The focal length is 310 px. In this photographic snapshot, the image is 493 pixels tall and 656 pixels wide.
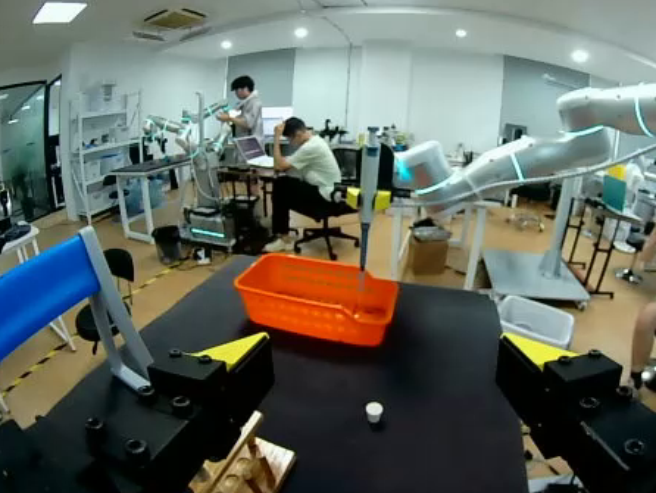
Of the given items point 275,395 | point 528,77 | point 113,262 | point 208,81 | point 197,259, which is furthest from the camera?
point 208,81

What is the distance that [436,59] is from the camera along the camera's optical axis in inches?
166.83

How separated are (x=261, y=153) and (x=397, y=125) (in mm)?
2786

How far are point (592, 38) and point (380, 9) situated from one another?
267.0 centimetres

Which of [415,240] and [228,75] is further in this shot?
[228,75]

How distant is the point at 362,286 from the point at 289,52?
5.846 meters

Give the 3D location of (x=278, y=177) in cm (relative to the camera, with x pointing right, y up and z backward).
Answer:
(-42.1, 56.7, -254.8)

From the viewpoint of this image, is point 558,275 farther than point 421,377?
Yes

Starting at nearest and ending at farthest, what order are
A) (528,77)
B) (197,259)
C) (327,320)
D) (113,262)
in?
(327,320), (113,262), (197,259), (528,77)

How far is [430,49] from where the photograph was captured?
419.3 centimetres

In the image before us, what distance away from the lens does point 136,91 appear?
383.4 cm

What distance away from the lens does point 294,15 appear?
318.4cm

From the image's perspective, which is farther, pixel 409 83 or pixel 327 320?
pixel 409 83

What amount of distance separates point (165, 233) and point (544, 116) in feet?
18.471

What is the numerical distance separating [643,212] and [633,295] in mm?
1710

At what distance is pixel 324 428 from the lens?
376 millimetres

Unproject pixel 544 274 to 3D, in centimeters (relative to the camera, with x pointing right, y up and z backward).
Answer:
(168.3, -25.4, -202.2)

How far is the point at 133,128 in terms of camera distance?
4043 mm

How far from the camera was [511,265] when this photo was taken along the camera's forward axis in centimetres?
220.1

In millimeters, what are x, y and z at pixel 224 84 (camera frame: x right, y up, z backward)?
(-2349, 3346, -5777)

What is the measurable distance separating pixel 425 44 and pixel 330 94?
190.4 cm

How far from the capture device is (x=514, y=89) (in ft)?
13.153

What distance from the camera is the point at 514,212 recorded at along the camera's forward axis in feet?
13.010
